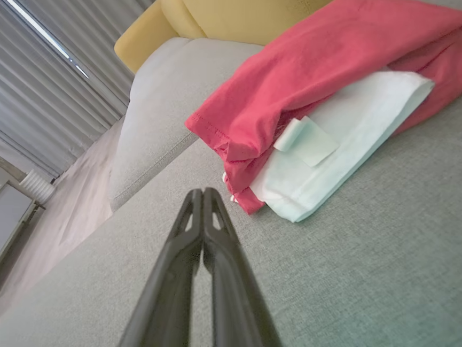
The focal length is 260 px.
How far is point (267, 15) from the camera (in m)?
0.561
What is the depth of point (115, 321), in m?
0.234
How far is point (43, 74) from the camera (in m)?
3.271
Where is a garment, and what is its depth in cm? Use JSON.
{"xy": [328, 63], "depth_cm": 19.9}
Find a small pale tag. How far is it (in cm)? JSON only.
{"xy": [307, 141], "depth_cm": 19.1}
